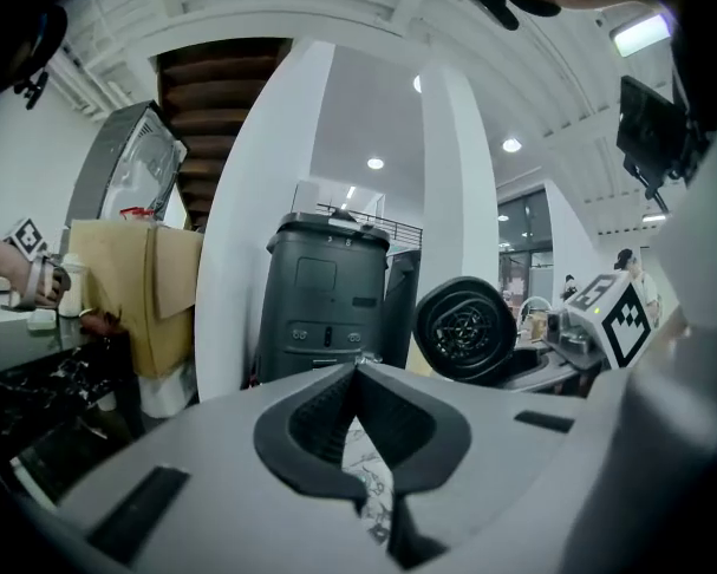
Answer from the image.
the dark grey machine at (325, 299) distance from lens (centimeters) ... 71.0
est. distance the dark grey machine at (325, 299) to the spot at pixel (508, 200) (centimeters) ... 681.5
estimated depth of the spot at pixel (370, 334) (centimeters) ... 79.1
point-to-point distance the spot at pixel (279, 181)–the spot at pixel (389, 226) (centimeters) ... 591.1
which farther the spot at pixel (259, 206) vs the spot at pixel (389, 226) ... spot at pixel (389, 226)
which nearer the spot at pixel (425, 141) vs the spot at pixel (508, 200) ... spot at pixel (425, 141)
the spot at pixel (279, 181) camera depth (centimeters) ... 104.9
